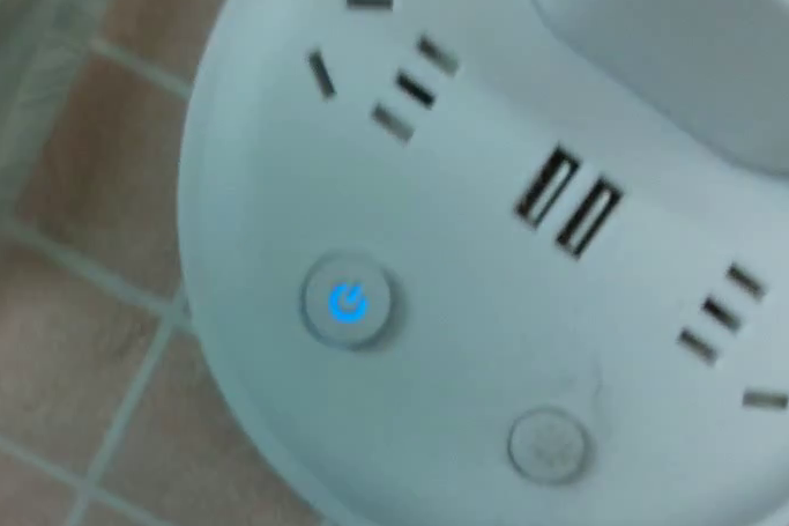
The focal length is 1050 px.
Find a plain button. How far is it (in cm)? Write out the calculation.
Location: (550, 444)
Endpoints: (507, 446), (589, 446)
Size in pixels = 589 - 507 = 82 px
Actual size ≈ 1.4 cm
Distance from the camera = focal length · actual size / size in pixels = 1050 · 1.4 / 82 = 17.9 cm
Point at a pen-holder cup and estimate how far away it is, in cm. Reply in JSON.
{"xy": [738, 41], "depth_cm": 13.3}
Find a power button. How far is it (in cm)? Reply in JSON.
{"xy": [345, 304], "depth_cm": 17.9}
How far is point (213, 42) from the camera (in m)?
0.182
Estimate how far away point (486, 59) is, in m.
0.175
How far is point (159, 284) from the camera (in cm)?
21.3
